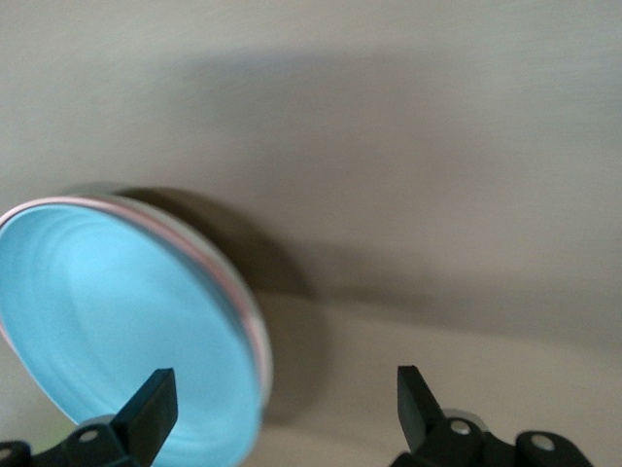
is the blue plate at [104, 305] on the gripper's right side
Nope.
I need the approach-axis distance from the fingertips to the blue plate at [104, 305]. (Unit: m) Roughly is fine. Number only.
0.10
